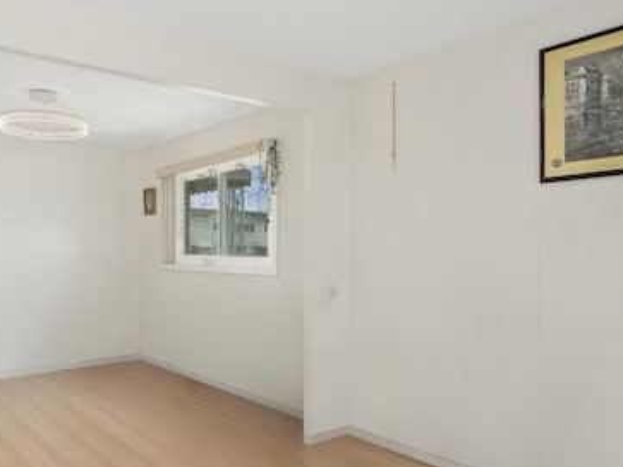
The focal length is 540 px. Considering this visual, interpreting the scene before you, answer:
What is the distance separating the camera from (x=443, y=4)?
8.73ft

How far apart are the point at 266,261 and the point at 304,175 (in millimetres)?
1079

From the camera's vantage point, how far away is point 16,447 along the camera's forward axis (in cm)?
319

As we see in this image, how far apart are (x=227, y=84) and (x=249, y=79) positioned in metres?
0.18

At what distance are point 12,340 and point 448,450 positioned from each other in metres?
4.12

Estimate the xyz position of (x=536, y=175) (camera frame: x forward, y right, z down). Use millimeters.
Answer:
(2845, 1084, -285)

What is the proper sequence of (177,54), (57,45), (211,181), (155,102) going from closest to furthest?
(57,45) → (177,54) → (155,102) → (211,181)

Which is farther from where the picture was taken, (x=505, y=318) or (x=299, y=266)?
(x=299, y=266)

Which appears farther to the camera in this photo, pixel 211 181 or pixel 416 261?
pixel 211 181

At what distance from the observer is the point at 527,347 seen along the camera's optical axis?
113 inches

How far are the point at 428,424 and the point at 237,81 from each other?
228cm

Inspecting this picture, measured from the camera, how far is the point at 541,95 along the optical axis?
9.27 ft

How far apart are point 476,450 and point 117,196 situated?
4.40 meters

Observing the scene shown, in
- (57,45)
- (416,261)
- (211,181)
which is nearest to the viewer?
(57,45)

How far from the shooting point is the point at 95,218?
222 inches

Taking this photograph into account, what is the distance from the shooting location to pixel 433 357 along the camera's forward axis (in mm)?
3252

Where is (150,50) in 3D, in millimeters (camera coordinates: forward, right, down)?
(2680, -834, -941)

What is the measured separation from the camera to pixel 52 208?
531 cm

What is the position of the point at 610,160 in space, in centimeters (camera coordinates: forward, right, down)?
(261, 130, -33)

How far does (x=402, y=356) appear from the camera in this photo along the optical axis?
134 inches

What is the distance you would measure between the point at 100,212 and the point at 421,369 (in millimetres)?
3930

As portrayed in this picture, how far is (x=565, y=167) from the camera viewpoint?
274cm

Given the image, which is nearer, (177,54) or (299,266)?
(177,54)
